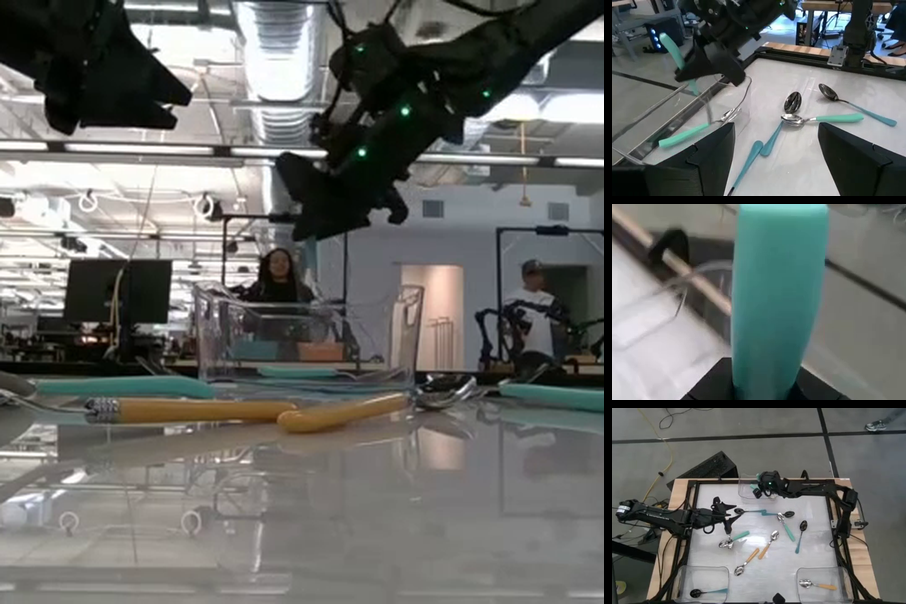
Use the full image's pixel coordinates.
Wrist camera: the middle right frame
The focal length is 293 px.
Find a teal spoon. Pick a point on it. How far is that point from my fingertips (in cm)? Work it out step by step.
Where the fingertips would meet: at (756, 371), depth ≈ 10.9 cm
Teal spoon: at (778, 346), depth ≈ 7.2 cm
Ahead = object depth - fingertip depth = 7.2 - 10.9 = -3.7 cm
Right of the fingertips ≈ 0.2 cm
Down from the fingertips ≈ -1.2 cm
Total distance = √(ahead² + right² + down²) = √((-3.7)² + 0.2² + (-1.2)²) = 3.9 cm
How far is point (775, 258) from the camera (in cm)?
6.0
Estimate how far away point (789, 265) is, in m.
0.060
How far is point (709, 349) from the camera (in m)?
0.322
